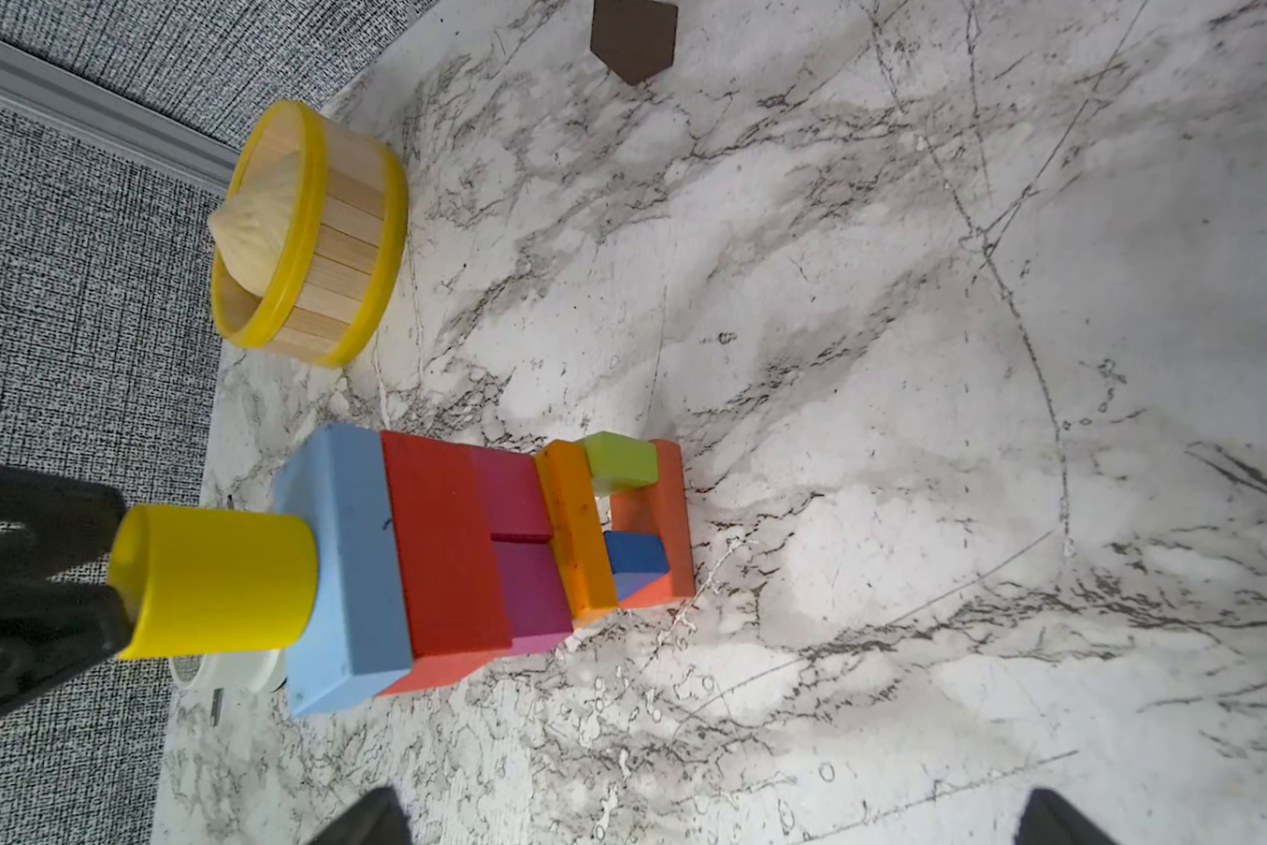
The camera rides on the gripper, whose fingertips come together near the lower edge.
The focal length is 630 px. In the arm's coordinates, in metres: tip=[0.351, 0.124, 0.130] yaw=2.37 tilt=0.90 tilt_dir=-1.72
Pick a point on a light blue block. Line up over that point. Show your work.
Light blue block: pixel (351, 652)
Spot straight below the gripper: (941, 725)
Error right in the picture ≈ -0.086 m
Error up in the picture ≈ 0.022 m
Picture right, in the arm's axes = (cos(yaw), sin(yaw)) = (cos(2.37), sin(2.37)) = (-0.717, 0.697)
Picture up, in the arm's axes = (-sin(yaw), cos(yaw)) = (-0.697, -0.717)
Move = error right · picture right + error up · picture up = -0.086 · (-0.717, 0.697) + 0.022 · (-0.697, -0.717) = (0.046, -0.076) m
Goal = tip + move = (0.351, 0.124) + (0.046, -0.076) = (0.397, 0.048) m
Length of the move = √(0.046² + (-0.076)²) = 0.089 m
Lined up already (within 0.02 m)? 0.089 ≥ 0.02, so no
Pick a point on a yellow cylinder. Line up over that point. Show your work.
Yellow cylinder: pixel (213, 575)
Spot straight below the gripper: (941, 725)
Error right in the picture ≈ -0.103 m
Error up in the picture ≈ 0.037 m
Picture right, in the arm's axes = (cos(yaw), sin(yaw)) = (cos(2.37), sin(2.37)) = (-0.717, 0.697)
Picture up, in the arm's axes = (-sin(yaw), cos(yaw)) = (-0.697, -0.717)
Move = error right · picture right + error up · picture up = -0.103 · (-0.717, 0.697) + 0.037 · (-0.697, -0.717) = (0.048, -0.098) m
Goal = tip + move = (0.351, 0.124) + (0.048, -0.098) = (0.399, 0.026) m
Length of the move = √(0.048² + (-0.098)²) = 0.109 m
Lined up already (within 0.02 m)? 0.109 ≥ 0.02, so no
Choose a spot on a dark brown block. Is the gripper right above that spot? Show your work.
Dark brown block: pixel (631, 25)
Spot straight below the gripper: (941, 725)
Error right in the picture ≈ -0.111 m
Error up in the picture ≈ 0.280 m
Picture right, in the arm's axes = (cos(yaw), sin(yaw)) = (cos(2.37), sin(2.37)) = (-0.717, 0.697)
Picture up, in the arm's axes = (-sin(yaw), cos(yaw)) = (-0.697, -0.717)
Move = error right · picture right + error up · picture up = -0.111 · (-0.717, 0.697) + 0.280 · (-0.697, -0.717) = (-0.116, -0.278) m
Goal = tip + move = (0.351, 0.124) + (-0.116, -0.278) = (0.235, -0.154) m
Length of the move = √((-0.116)² + (-0.278)²) = 0.301 m
Lined up (within 0.02 m)? 0.301 ≥ 0.02, so no
